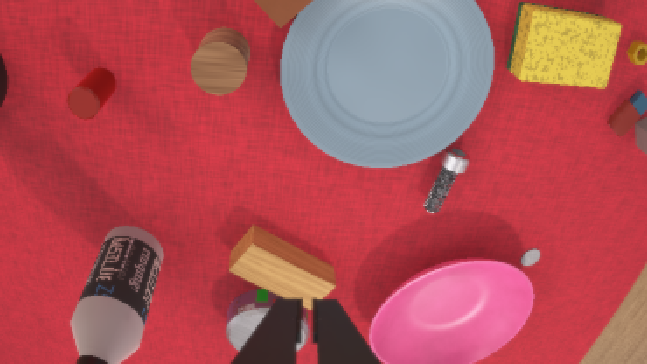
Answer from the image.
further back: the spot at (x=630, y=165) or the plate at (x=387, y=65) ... The spot at (x=630, y=165)
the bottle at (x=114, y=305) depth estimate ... 34.6 cm
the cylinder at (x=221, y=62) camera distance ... 31.0 cm
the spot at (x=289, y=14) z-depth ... 29.8 cm
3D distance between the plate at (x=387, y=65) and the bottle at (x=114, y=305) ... 28.4 cm
